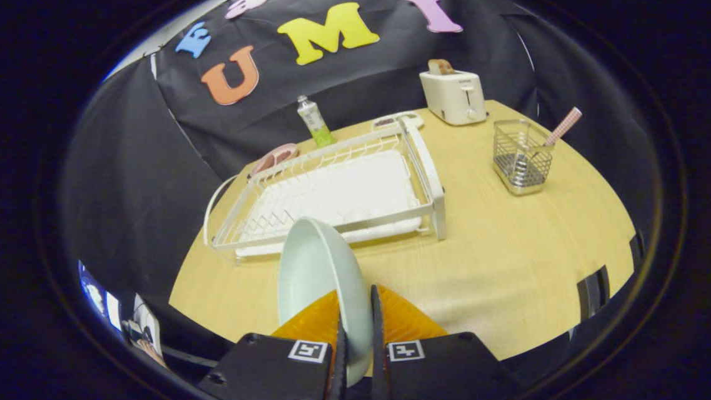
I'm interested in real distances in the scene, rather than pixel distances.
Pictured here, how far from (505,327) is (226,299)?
44.3 centimetres

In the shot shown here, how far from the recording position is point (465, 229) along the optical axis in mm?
246

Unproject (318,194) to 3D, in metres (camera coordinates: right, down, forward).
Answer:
(-0.078, -0.015, 0.425)

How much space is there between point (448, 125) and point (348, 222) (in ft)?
1.607

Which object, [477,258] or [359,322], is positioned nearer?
[359,322]

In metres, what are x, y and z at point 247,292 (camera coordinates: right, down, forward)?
(-0.194, 0.184, 0.281)

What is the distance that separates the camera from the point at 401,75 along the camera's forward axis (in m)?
0.631

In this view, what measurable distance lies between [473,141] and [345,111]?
0.551 metres

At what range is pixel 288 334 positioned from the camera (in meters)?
0.074

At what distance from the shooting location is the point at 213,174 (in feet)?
2.935

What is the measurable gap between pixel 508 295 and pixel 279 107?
3.210ft

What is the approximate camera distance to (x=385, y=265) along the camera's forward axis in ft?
0.818

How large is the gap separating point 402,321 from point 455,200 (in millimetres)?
258

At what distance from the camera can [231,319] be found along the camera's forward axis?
0.240m

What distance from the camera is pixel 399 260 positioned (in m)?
0.247

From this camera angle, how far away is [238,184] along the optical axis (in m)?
0.721

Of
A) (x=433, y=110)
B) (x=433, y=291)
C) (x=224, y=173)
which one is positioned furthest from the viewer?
(x=224, y=173)

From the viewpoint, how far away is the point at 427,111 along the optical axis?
2.161 ft

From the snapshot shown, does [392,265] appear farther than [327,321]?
Yes

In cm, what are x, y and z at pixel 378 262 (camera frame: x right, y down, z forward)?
(3.1, 9.5, 25.7)

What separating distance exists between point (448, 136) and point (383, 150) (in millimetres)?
182

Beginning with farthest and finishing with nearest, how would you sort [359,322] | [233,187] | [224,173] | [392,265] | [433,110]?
[224,173] → [233,187] → [433,110] → [392,265] → [359,322]

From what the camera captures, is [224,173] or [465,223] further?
[224,173]
